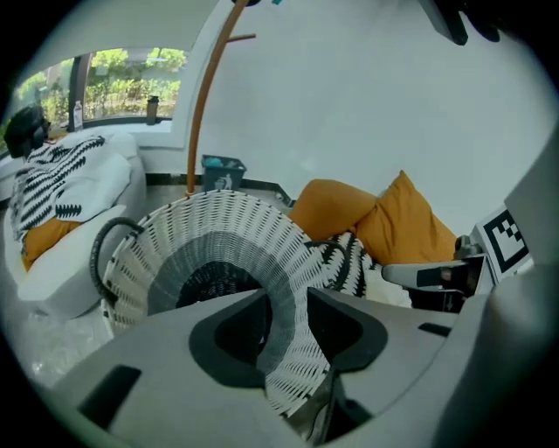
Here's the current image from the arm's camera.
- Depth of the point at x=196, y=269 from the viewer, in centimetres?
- 38.5 cm
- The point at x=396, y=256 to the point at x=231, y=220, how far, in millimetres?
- 573 mm
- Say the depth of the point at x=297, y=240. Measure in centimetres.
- 32.7 cm
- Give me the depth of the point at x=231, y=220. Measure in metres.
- 0.385 m
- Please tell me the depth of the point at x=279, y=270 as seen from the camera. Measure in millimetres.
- 376 mm
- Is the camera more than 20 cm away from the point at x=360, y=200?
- yes
